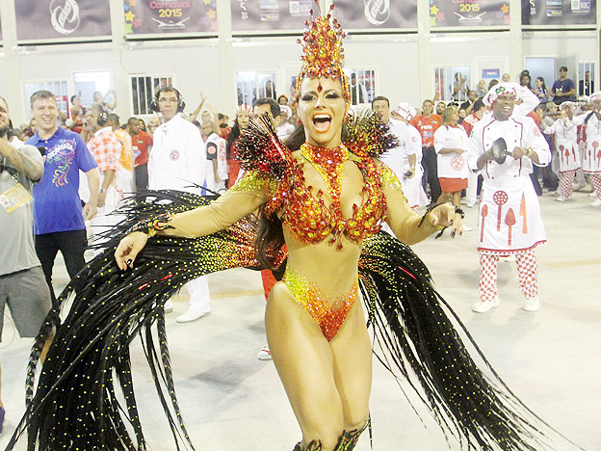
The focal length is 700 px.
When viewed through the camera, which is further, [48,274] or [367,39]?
[367,39]

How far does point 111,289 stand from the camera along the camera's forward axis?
2.86 metres

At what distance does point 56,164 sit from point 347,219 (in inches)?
116

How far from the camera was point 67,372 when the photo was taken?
8.92 feet

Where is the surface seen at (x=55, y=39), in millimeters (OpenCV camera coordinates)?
(-6571, -4997, 18762)

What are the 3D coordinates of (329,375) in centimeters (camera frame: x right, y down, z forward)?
(11, 56, 259)

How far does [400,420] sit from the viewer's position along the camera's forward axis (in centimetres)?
395

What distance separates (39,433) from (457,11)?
18.8 m

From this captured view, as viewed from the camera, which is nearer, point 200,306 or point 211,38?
point 200,306

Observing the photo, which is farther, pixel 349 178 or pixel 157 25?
pixel 157 25

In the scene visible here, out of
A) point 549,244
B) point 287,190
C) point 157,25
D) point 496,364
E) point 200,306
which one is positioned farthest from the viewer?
point 157,25

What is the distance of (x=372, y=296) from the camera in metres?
3.14

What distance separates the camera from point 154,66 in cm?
1873

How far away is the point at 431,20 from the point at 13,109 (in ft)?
38.7

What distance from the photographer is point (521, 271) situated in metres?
5.85

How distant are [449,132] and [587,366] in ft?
19.2

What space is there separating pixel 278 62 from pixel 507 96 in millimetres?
13927

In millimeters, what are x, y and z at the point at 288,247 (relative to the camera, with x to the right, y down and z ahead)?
(-48, 87, 2796)

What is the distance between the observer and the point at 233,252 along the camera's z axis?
3008 millimetres

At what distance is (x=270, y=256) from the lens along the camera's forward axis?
9.83 ft

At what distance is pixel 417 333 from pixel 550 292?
13.0ft

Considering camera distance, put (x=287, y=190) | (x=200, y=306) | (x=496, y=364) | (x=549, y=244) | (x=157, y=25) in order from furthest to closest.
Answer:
(x=157, y=25), (x=549, y=244), (x=200, y=306), (x=496, y=364), (x=287, y=190)

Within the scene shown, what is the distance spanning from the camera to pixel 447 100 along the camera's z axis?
1979cm
